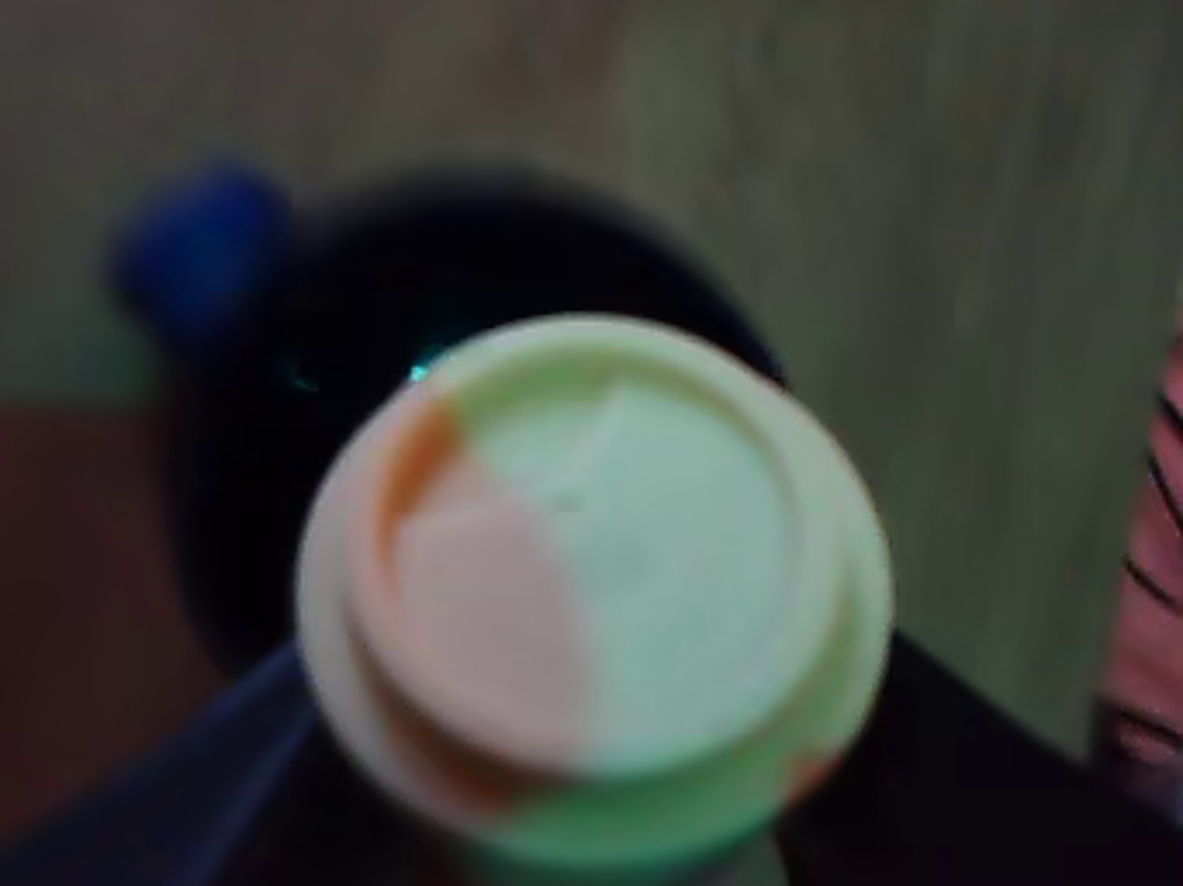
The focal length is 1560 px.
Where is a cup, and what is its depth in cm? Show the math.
Pixel: (600, 607)
Edges: (393, 802), (792, 403)
Size in pixels = sqrt((792 - 393)^2 + (802 - 403)^2) = 564 px
True size ≈ 3.5 cm
Depth = focal length * true size / size in pixels = 1560 * 3.5 / 564 = 9.7 cm
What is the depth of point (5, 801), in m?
0.26
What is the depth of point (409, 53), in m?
0.33
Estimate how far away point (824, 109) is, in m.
0.34
